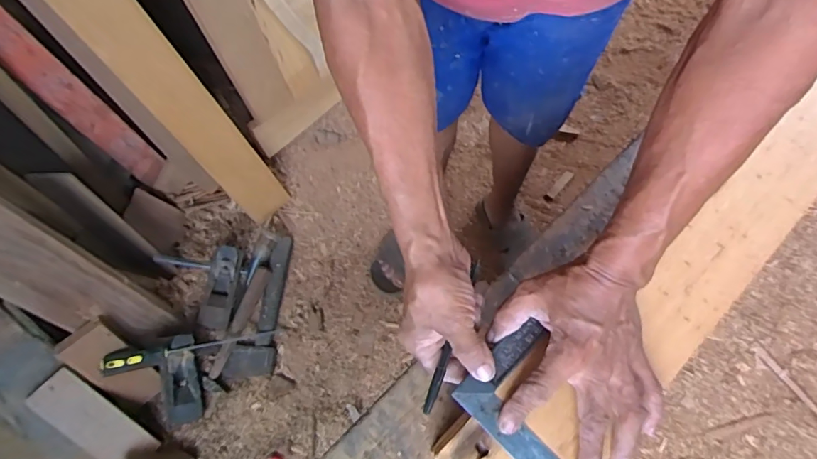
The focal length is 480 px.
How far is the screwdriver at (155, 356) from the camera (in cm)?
99.1
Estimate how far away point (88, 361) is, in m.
0.894
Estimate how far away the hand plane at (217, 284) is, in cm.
109.0
